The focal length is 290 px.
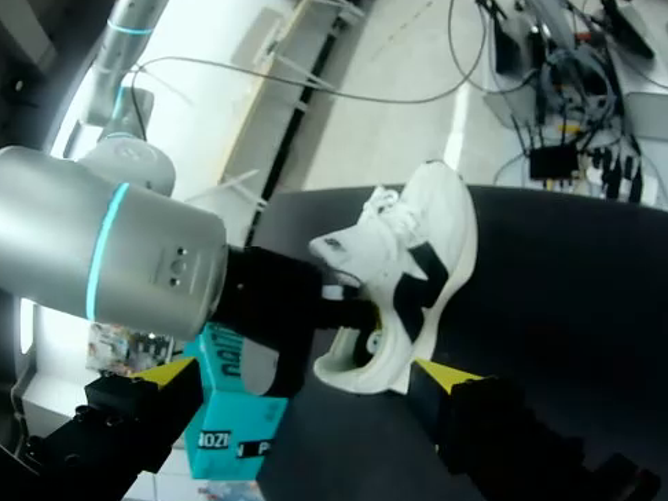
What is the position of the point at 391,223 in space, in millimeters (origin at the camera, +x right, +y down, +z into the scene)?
(60, -28, 300)

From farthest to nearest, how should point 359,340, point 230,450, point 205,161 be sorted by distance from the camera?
point 205,161
point 230,450
point 359,340

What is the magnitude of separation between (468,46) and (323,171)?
1582 mm

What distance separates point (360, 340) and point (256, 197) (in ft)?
9.31

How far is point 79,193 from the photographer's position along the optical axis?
0.11m

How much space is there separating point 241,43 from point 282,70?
671 millimetres

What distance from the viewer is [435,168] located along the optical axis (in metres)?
0.32

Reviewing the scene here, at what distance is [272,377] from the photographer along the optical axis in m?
0.19

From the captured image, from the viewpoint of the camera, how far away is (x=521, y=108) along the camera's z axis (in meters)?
0.76

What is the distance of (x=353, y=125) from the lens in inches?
89.10

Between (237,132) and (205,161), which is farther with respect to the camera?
(205,161)

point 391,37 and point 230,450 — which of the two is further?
point 391,37

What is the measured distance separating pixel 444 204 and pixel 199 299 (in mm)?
257

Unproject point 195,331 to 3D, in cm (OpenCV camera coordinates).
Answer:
(-8.3, 4.9, 15.8)

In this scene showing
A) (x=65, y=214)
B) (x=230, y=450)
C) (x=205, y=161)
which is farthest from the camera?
(x=205, y=161)

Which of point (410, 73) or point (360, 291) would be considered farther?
point (410, 73)

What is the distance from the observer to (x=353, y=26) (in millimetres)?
2942

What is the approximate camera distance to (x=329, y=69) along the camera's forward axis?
314.2 centimetres

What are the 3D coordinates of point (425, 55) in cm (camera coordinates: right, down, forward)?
(69.8, -140.1, 169.3)

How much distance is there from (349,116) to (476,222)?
2.35 m

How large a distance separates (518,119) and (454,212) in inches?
33.54

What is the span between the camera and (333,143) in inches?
96.78

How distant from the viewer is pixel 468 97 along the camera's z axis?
130.2cm
